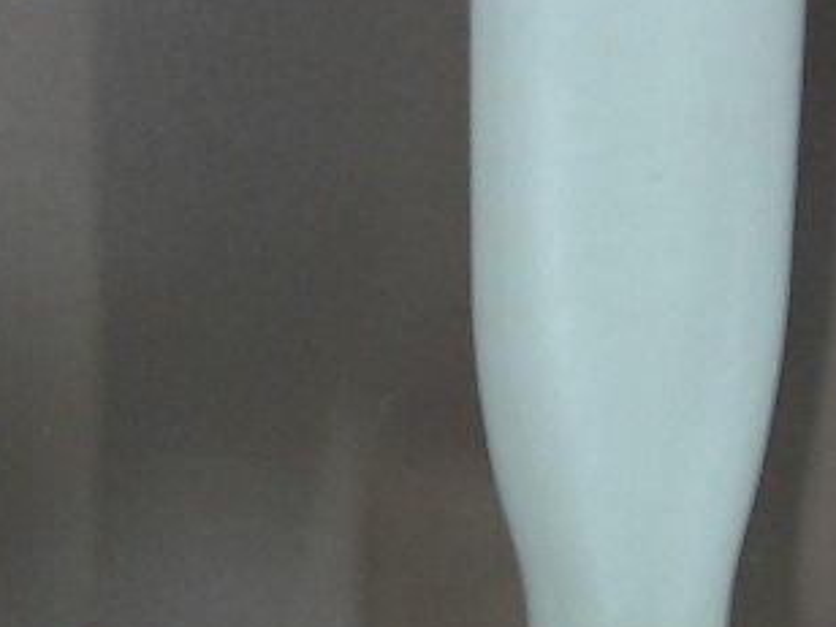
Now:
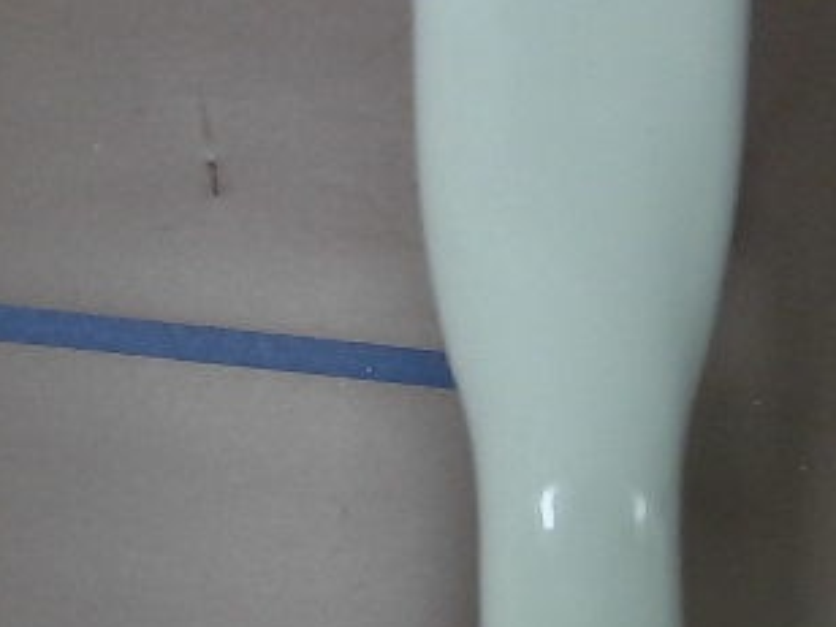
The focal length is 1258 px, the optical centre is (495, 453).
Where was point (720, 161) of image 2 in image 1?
moved
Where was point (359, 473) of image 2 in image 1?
out of view
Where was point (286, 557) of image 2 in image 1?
out of view
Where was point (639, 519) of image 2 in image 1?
moved
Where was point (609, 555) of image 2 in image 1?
moved
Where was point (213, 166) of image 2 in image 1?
out of view
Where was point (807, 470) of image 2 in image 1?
out of view
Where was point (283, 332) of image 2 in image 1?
out of view
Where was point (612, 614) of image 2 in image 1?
moved
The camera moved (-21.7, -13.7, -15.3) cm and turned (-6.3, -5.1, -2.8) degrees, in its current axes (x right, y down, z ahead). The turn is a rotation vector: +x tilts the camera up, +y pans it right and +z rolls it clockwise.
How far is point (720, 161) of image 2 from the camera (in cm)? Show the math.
Match in image 1: it moved, so can't triangulate
Estimated depth ≈ 15.1 cm
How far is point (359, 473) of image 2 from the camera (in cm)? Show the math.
Match in image 1: out of view, so can't triangulate
Estimated depth ≈ 35.1 cm
